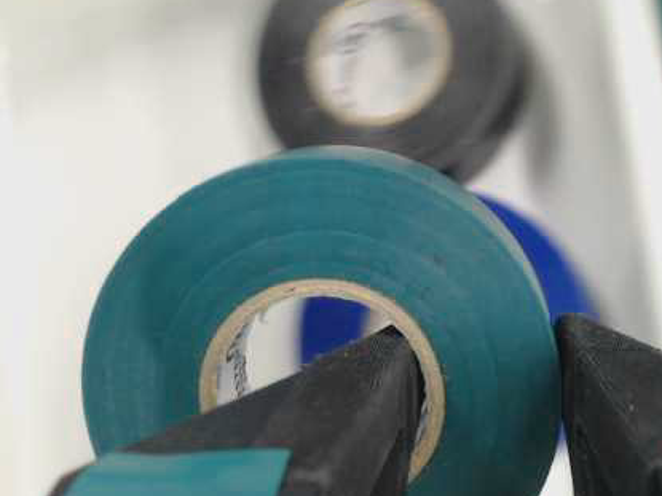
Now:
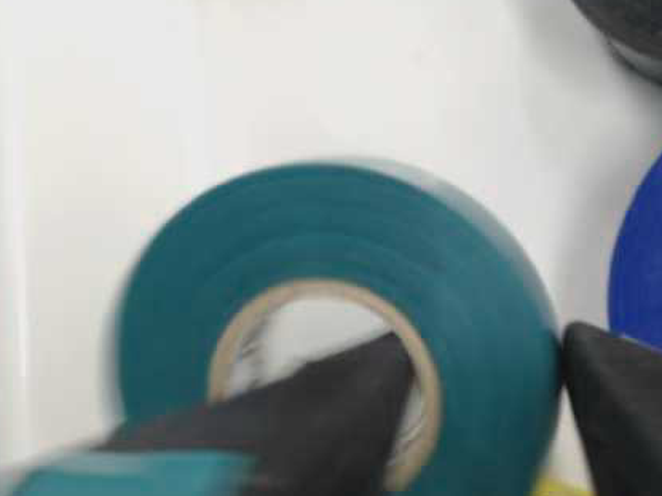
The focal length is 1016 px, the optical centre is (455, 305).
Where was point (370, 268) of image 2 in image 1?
moved
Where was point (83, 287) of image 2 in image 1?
out of view
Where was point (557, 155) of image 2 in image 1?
hidden
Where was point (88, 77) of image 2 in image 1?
out of view
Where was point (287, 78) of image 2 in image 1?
[80, 180]
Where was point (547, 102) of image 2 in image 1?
hidden
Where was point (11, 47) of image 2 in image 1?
out of view
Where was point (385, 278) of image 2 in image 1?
moved
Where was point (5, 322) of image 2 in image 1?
out of view
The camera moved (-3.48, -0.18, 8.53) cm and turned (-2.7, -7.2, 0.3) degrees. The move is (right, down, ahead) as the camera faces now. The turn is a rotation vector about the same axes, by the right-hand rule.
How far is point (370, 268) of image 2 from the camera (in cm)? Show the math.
Match in image 1: it moved, so can't triangulate
Estimated depth ~ 12.3 cm
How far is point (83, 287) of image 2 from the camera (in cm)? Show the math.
Match in image 1: out of view, so can't triangulate
Estimated depth ~ 21.1 cm
